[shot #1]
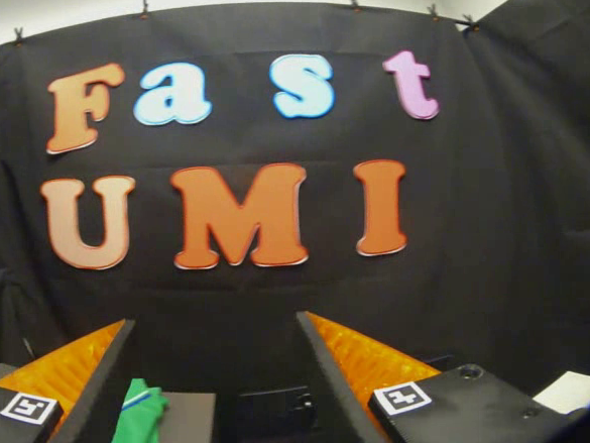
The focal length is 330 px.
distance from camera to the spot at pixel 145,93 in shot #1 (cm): 90
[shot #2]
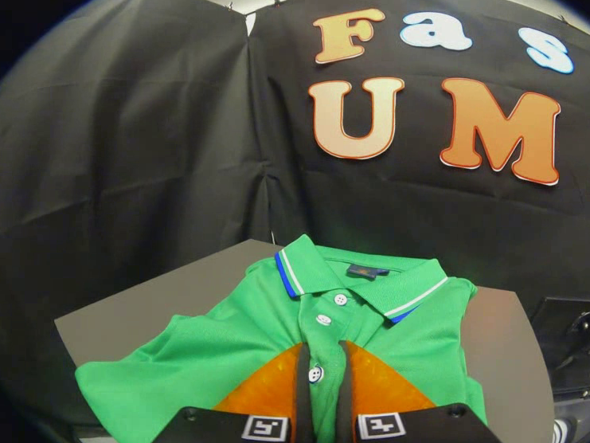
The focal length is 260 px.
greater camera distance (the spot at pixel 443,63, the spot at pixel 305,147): spot at pixel 305,147
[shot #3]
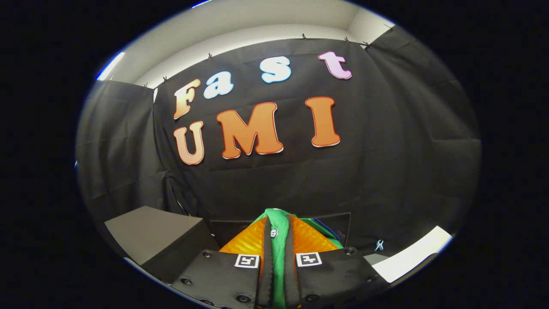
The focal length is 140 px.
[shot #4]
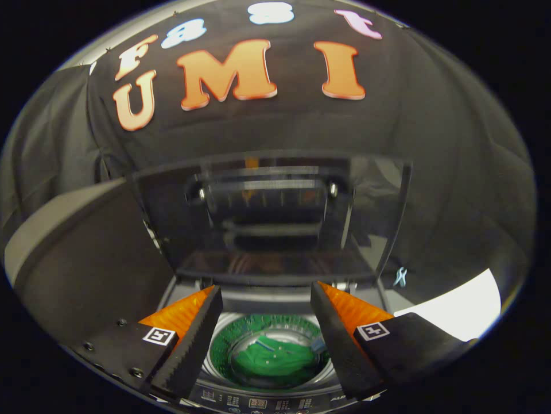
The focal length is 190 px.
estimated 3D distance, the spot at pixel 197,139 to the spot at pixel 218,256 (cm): 62
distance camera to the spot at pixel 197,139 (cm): 67
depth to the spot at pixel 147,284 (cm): 24
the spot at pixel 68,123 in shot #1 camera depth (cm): 86
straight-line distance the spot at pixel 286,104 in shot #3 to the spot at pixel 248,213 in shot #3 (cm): 83
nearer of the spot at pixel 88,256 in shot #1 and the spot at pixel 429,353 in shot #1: spot at pixel 88,256 in shot #1
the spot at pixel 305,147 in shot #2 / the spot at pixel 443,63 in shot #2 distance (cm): 62
